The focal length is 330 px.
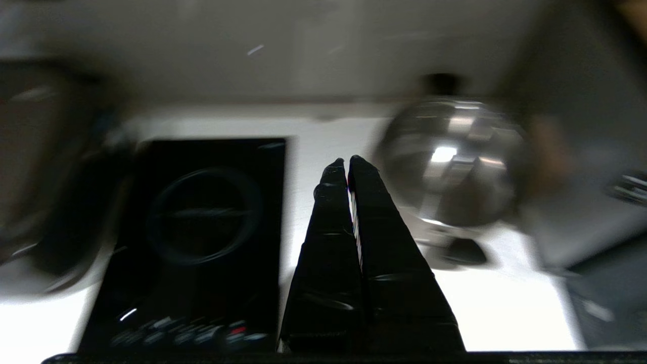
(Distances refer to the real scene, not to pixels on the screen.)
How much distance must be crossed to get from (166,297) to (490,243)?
50.5cm

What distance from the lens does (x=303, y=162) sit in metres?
0.582

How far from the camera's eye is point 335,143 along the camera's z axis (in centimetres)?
59.6

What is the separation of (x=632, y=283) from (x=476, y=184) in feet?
0.685

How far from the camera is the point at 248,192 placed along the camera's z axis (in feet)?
1.839

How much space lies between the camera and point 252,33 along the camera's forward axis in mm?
549

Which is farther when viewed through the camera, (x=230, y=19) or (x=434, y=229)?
(x=230, y=19)

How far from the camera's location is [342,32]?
1.743 ft

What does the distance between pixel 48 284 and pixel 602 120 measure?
0.788 meters

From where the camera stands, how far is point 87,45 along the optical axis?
1.924 ft

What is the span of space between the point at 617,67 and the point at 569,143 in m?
0.102

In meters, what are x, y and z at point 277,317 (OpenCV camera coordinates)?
(-0.069, 0.194, 0.469)

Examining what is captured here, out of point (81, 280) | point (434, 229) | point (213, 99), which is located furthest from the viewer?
point (213, 99)

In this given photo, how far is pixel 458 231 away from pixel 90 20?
2.215 feet

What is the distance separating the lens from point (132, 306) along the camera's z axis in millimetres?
487

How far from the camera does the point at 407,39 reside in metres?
0.533

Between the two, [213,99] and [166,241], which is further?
[213,99]

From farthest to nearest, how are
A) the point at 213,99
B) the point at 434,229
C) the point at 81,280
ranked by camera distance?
the point at 213,99 > the point at 81,280 > the point at 434,229

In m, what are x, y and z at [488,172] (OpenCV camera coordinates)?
(0.247, -0.017, 0.491)

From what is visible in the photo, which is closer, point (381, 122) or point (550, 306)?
point (550, 306)

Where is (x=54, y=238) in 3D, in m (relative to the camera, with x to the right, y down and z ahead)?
(-0.372, 0.076, 0.443)

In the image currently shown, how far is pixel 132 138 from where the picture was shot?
0.599 m

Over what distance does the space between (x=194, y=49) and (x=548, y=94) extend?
0.588 metres
